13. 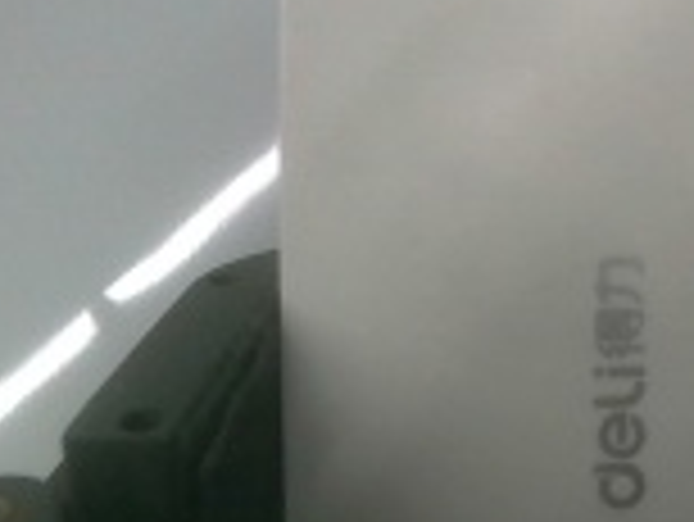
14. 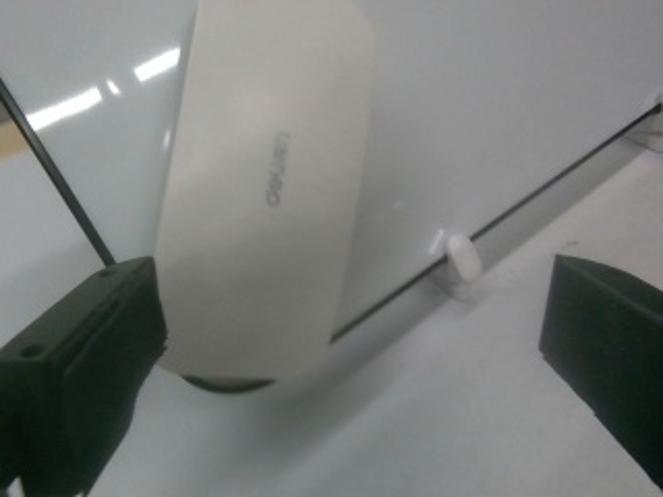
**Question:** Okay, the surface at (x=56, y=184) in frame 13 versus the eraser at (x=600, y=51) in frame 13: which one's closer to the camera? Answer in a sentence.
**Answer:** Of the surface at (x=56, y=184) in frame 13 and the eraser at (x=600, y=51) in frame 13, the camera is closer to the eraser at (x=600, y=51) in frame 13.

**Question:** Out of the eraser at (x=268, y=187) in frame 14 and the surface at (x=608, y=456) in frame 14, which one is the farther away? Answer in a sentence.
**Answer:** As for the eraser at (x=268, y=187) in frame 14 and the surface at (x=608, y=456) in frame 14, the farther away is the surface at (x=608, y=456) in frame 14.

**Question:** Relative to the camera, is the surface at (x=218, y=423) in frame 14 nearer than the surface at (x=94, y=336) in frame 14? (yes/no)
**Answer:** No.

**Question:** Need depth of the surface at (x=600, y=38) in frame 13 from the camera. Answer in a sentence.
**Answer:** The surface at (x=600, y=38) in frame 13 sits 3.4 inches from the camera.

